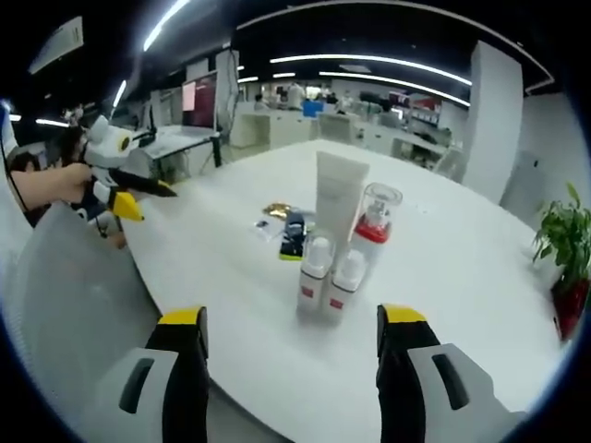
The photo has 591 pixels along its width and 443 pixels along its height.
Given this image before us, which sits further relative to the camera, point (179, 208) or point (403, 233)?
point (179, 208)

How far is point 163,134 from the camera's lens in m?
0.74

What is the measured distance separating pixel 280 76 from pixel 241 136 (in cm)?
263.0

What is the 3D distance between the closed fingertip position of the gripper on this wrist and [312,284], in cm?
7.9

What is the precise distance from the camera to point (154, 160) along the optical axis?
0.47 m

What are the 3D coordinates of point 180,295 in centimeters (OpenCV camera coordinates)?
(-17.2, 11.3, 25.1)

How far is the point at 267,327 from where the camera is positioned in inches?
8.91

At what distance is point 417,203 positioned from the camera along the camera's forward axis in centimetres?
52.6

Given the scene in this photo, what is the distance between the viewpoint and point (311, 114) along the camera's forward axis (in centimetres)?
262.3

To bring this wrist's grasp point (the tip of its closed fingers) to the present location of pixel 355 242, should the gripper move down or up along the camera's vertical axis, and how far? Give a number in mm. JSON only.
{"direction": "up", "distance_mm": 34}

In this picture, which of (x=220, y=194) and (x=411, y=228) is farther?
(x=220, y=194)

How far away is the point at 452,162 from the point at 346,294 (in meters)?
1.90

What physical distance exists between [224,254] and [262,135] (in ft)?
11.59

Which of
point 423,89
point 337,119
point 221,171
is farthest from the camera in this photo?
point 423,89

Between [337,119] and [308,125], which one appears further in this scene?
[308,125]

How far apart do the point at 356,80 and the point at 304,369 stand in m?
5.76

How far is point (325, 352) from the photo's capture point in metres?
0.20

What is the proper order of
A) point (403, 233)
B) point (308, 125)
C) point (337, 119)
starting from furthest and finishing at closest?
point (308, 125) → point (337, 119) → point (403, 233)

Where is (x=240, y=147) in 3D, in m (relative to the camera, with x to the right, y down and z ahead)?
(-0.994, -1.443, 3.481)

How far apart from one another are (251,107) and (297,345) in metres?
3.97

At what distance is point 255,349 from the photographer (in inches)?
7.84

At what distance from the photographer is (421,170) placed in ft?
2.78

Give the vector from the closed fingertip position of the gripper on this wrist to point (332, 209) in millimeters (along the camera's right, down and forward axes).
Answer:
(35, -69, 95)

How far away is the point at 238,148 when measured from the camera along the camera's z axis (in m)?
3.46

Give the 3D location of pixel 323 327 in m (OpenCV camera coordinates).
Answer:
(0.041, 0.138, 0.228)

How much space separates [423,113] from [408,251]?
5.29 m

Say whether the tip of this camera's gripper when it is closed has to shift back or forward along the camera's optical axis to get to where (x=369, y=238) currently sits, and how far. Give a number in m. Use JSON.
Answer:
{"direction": "forward", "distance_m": 0.063}
